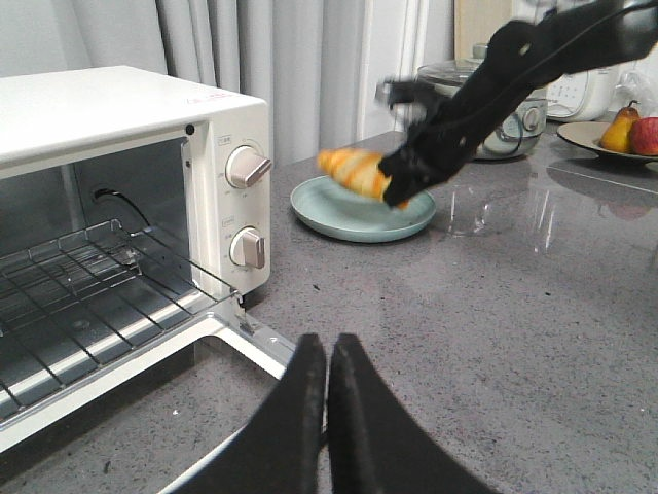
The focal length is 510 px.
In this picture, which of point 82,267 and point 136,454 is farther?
point 82,267

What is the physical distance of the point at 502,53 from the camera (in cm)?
45.7

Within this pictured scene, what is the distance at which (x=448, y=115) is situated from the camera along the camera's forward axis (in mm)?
510

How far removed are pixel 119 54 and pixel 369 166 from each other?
1.081 ft

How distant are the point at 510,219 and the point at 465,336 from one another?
264 mm

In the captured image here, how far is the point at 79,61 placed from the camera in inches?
22.16

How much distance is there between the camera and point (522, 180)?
796 mm

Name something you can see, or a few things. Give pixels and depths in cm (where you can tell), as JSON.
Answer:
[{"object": "glass-lidded cooker", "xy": [522, 119]}, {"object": "fruit dish", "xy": [616, 131], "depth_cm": 88.6}, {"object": "white appliance", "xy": [586, 93], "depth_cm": 112.8}, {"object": "plate", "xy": [360, 216], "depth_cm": 66.0}, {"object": "bread", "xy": [355, 170], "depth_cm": 63.6}]

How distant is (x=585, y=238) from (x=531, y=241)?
70 mm

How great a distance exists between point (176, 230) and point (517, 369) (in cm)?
30.9

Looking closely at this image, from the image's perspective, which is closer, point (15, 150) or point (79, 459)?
point (15, 150)

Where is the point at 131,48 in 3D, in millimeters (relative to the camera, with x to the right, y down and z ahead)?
(-241, -216, 622)

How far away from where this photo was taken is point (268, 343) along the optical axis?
39.4cm

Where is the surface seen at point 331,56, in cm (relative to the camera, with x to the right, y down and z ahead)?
(0.4, -30.1, 89.9)

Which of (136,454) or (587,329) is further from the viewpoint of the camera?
(587,329)

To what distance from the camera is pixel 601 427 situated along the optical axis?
0.366 meters

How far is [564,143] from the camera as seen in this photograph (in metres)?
0.957

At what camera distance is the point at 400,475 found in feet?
0.208
